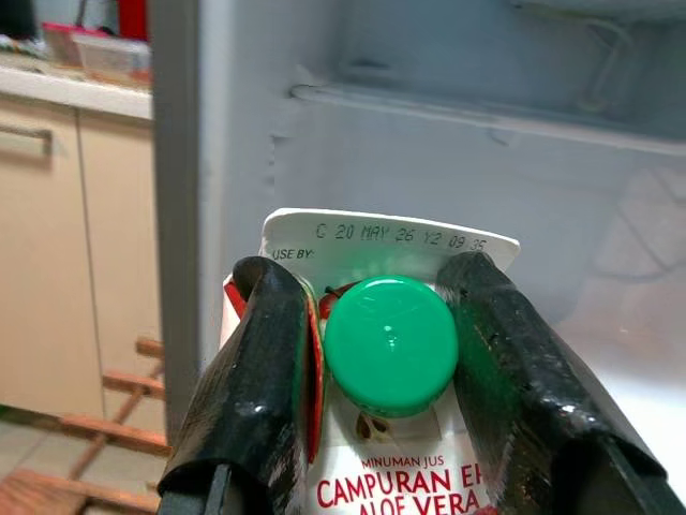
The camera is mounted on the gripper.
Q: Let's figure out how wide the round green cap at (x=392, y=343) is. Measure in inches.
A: Approx. 1.0 inches.
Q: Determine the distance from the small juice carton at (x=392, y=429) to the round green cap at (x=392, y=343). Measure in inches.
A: Approx. 0.9 inches.
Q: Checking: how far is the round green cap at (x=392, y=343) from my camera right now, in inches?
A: Approx. 3.3 inches.
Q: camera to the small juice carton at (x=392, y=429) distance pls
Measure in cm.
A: Approx. 9.2 centimetres.
